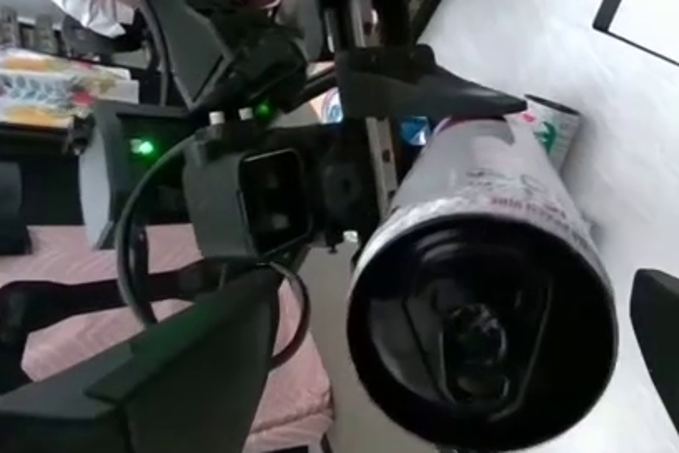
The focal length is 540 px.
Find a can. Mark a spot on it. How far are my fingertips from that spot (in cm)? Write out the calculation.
Where the fingertips would meet: pixel (463, 296), depth ≈ 10.9 cm
Can: pixel (483, 322), depth ≈ 11.2 cm
Ahead = object depth - fingertip depth = 11.2 - 10.9 = 0.3 cm
Right of the fingertips ≈ 0.5 cm
Down from the fingertips ≈ 0.6 cm
Straight-line distance = √(ahead² + right² + down²) = √(0.3² + 0.5² + 0.6²) = 0.8 cm
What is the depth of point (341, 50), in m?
0.258
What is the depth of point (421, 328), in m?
0.116
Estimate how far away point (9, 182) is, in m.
2.288
